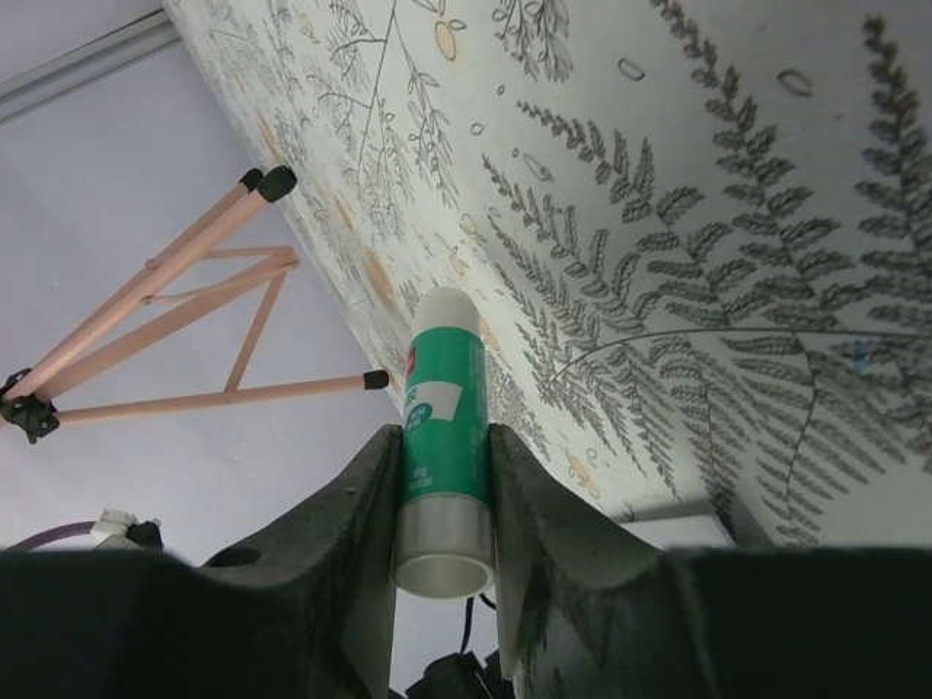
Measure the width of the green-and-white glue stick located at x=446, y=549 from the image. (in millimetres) around 17 mm
